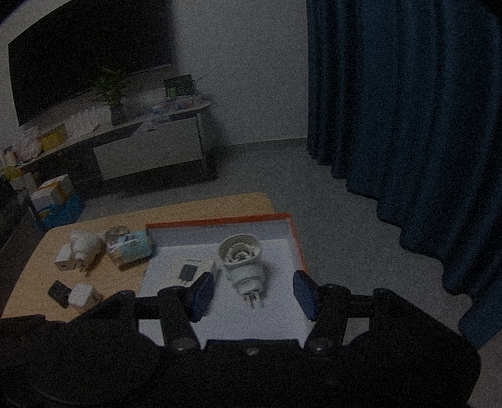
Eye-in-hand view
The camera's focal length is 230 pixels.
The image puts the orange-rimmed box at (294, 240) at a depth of 30.3 centimeters.
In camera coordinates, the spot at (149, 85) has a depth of 126.7 centimeters.
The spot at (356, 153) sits 106.2 centimeters from the camera.
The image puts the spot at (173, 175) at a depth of 149.9 centimeters.
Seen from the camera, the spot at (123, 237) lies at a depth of 33.3 centimeters.
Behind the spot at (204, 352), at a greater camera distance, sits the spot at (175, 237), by 30.6 centimeters.
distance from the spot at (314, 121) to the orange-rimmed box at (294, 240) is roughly 134.5 centimeters
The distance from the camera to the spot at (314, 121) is 141.1 centimeters.
